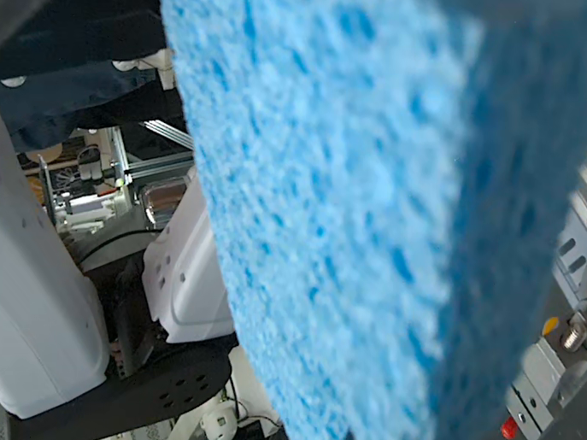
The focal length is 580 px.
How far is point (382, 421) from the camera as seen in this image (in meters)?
0.071

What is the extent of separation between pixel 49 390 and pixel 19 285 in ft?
0.281

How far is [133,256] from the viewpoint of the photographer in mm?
410

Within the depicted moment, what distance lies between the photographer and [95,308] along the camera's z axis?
37.6 cm

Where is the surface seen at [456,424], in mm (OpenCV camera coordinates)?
(18, 20, 64)

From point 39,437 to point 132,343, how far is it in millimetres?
62

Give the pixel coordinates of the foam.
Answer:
[372,143]

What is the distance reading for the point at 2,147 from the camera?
11.04 inches

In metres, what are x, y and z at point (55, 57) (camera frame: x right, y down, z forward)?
(-0.050, -0.034, 0.131)

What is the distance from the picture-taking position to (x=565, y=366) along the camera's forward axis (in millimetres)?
253

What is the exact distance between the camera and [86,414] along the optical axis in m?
0.381

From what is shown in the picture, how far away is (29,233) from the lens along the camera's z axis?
0.970ft

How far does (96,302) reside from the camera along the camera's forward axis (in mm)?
381

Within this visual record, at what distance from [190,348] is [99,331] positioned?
5.5cm
